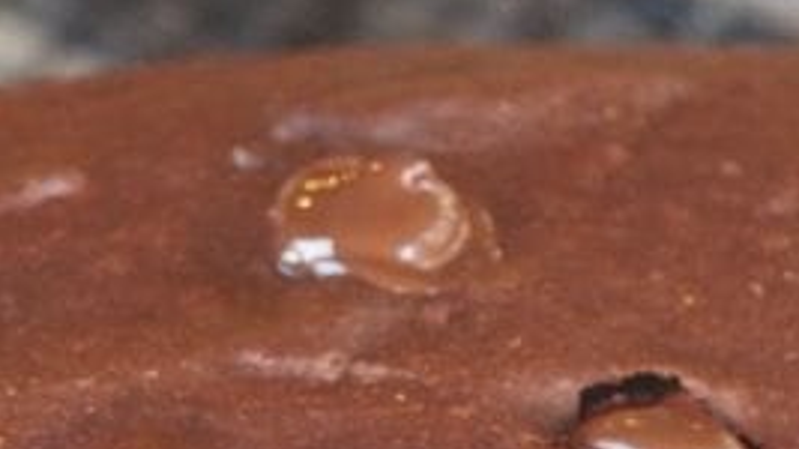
Operator: Please tell me the depth of the melted chocolate chip at x=378, y=225 as seen from the camera. In inches, please.
Robot: Measured from the camera, the melted chocolate chip at x=378, y=225 is 18.5 in away.
Operator: I'd like the distance from the camera to the spot at x=216, y=438. In inches, please.
Robot: From the lens, the spot at x=216, y=438 is about 18.1 in away.
Operator: What's the distance between the spot at x=216, y=438 and the melted chocolate chip at x=378, y=225 (inches)?
Robot: The melted chocolate chip at x=378, y=225 lies at a distance from the spot at x=216, y=438 of about 1.0 in.
Operator: What depth would a depth sensor at the camera report for the spot at x=246, y=330 (inches)?
Robot: From where the picture was taken, the spot at x=246, y=330 is about 18.3 in away.
